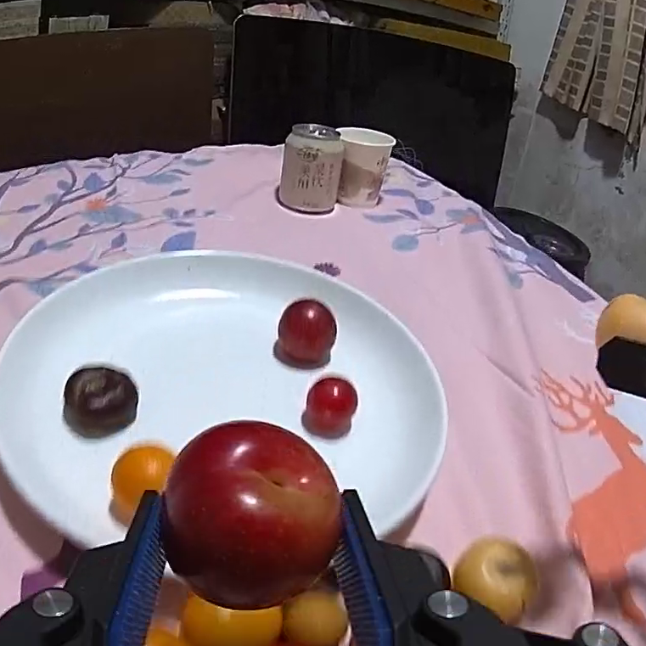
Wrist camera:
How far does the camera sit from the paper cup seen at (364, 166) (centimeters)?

54.7 centimeters

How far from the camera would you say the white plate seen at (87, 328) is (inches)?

13.1 inches

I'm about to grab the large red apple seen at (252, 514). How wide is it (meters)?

0.035 meters

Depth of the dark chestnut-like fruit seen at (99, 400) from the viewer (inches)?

10.6 inches

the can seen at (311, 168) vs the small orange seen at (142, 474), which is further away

The can

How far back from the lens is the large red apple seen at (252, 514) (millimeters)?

95 millimeters

